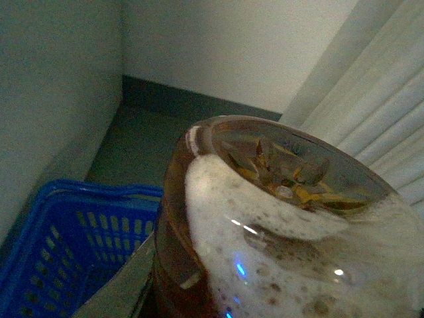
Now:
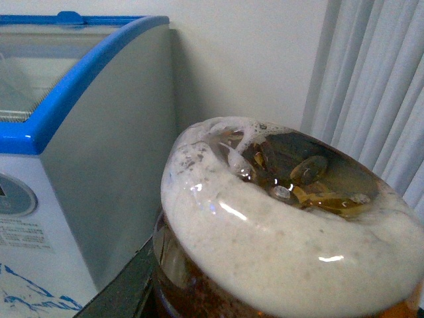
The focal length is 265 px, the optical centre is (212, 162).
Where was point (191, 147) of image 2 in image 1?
moved
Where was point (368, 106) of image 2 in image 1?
[409, 172]
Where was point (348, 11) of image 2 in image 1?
out of view
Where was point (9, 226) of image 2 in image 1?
out of view
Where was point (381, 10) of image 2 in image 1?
out of view
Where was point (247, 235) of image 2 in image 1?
moved
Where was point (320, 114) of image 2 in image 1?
[320, 122]
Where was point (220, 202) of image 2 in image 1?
moved
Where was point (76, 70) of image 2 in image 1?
out of view
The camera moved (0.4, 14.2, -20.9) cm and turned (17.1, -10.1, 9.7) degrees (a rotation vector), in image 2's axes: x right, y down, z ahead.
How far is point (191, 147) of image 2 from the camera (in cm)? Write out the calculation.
Same point in image 1: it moved, so can't triangulate
Estimated depth ≈ 7.1 cm
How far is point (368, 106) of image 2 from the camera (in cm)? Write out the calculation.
Same point in image 1: (409, 172)
Lens distortion: small
Corrected for the turn = (409, 172) rotated by (-17.1, 10.1, -9.7) degrees = (511, 217)
Disparity in x = 511 − 368 = 143 px
Pixels from centre = 511 − 212 = 299 px
Depth = (focal length × move right − pixels from centre × move ahead) ÷ disparity = (265 × 0.4 − 299 × (-20.9)) ÷ 143 = (106 − (-6249.1)) ÷ 143 = 6355.1 ÷ 143 = 44.4 cm
